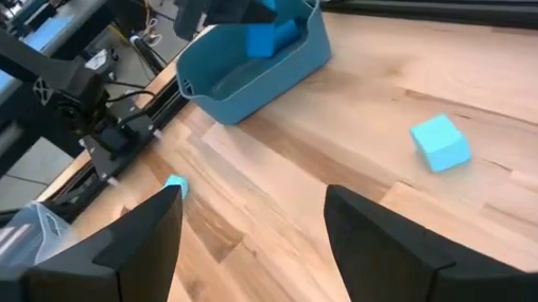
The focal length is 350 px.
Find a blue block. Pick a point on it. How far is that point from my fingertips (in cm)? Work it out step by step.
Where the fingertips would meet: at (256, 203), depth ~ 10.9 cm
Blue block: at (438, 139), depth ~ 26.9 cm
Ahead = object depth - fingertip depth = 26.9 - 10.9 = 16.0 cm
Right of the fingertips ~ 15.9 cm
Down from the fingertips ~ -2.3 cm
Straight-line distance = sqrt(ahead**2 + right**2 + down**2) = sqrt(16.0**2 + 15.9**2 + (-2.3)**2) = 22.7 cm
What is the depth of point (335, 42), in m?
0.463
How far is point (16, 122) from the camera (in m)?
0.897
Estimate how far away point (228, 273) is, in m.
0.339
